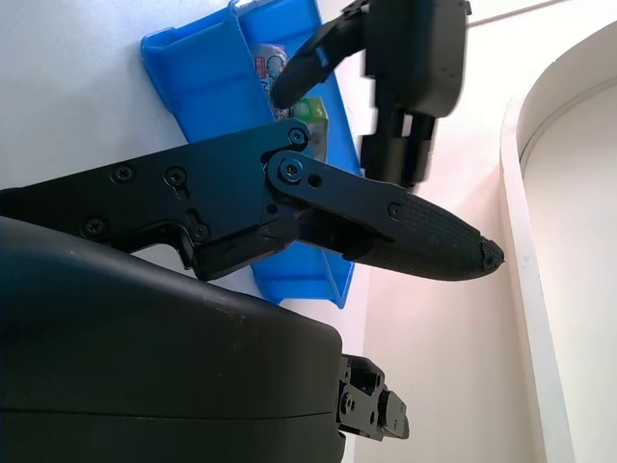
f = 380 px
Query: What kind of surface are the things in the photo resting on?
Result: They are resting on a plain, pale, whitish surface.
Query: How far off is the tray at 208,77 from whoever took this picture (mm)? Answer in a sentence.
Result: That's 215 mm.
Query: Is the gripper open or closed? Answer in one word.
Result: Open
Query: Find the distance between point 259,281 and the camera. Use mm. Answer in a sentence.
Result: The camera is 311 mm from point 259,281.
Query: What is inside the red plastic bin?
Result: The plastic bin is blue, not red, and it holds a few small items, including a green one.
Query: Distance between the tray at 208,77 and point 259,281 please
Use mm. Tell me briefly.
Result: About 161 mm, straight-line.
